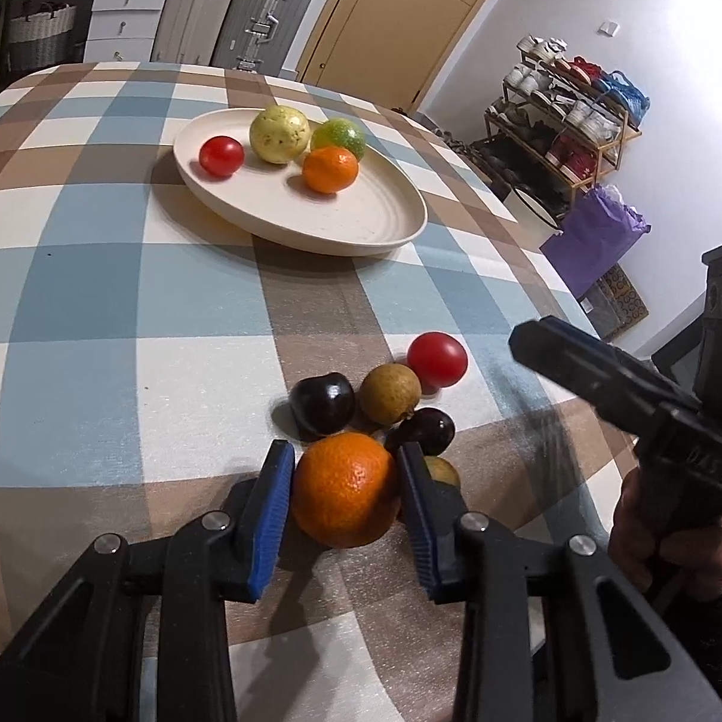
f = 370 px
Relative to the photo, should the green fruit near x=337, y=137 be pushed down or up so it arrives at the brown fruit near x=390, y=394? down
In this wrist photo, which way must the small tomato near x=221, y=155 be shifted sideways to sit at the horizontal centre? right
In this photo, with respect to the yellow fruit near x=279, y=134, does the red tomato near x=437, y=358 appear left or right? right
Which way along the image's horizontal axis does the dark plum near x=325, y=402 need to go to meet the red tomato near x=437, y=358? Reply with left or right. right
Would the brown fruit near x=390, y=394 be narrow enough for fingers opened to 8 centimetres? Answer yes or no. Yes.
